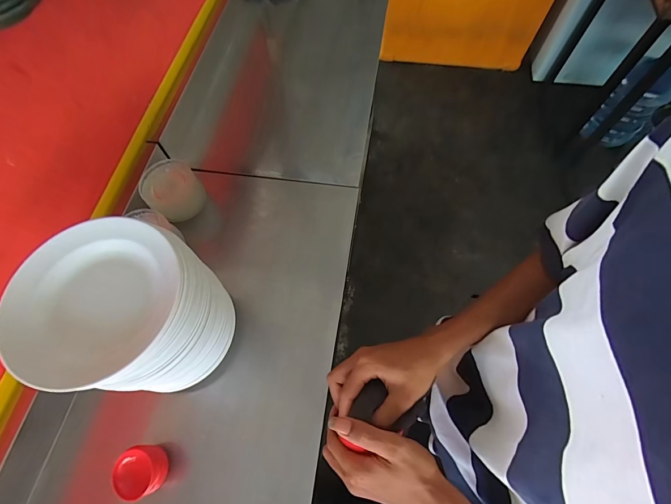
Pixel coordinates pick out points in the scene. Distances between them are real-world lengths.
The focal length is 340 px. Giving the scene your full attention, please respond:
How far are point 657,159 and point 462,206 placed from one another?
155.4 centimetres

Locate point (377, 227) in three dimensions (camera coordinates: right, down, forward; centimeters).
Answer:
(21.1, -12.5, 172.0)

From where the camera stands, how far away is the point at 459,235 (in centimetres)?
171.8

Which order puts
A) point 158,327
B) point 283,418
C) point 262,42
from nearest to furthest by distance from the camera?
point 158,327
point 283,418
point 262,42

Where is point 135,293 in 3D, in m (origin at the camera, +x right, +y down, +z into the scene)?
(-0.267, 0.056, 0.444)

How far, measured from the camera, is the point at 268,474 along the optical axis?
0.653 m

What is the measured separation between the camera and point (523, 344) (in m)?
0.337

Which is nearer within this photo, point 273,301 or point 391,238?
point 273,301

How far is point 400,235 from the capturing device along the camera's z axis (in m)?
1.721

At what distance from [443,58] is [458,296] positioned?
1640mm

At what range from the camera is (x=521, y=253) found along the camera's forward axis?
1718 mm

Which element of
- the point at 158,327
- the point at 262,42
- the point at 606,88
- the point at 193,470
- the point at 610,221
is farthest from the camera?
the point at 606,88

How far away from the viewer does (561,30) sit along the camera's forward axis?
6.866ft

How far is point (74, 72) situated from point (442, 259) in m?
1.522

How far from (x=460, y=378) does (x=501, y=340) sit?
11.0 cm

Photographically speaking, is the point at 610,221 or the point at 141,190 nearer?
the point at 610,221

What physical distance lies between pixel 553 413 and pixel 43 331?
0.541 meters

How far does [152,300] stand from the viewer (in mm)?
440

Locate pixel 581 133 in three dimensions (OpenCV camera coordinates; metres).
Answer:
(1.376, -0.663, 1.959)

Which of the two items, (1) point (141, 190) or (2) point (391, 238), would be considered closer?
(1) point (141, 190)

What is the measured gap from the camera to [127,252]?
0.457m

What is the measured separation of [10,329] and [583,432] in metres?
0.572

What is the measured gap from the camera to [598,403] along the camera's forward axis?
23.9cm
